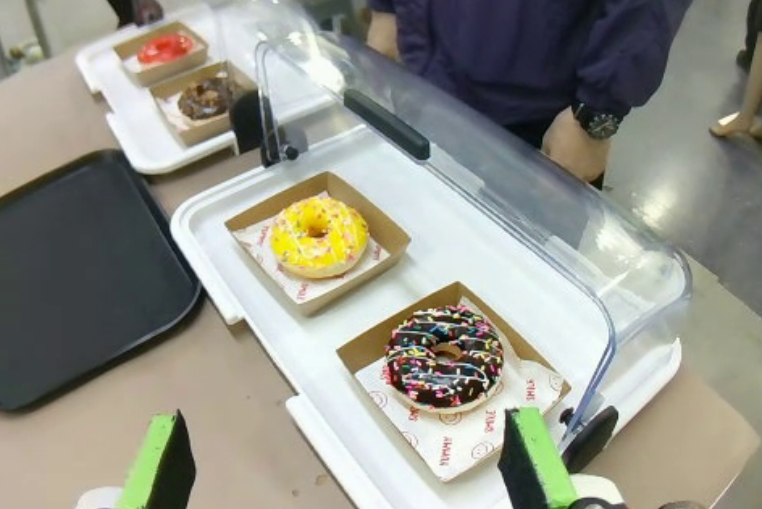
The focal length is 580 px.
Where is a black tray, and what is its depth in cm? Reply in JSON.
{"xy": [71, 272], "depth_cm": 57.2}
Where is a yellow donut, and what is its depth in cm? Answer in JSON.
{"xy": [320, 235], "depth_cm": 56.7}
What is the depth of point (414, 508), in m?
0.393
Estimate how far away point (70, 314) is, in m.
0.531
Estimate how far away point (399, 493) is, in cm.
40.1
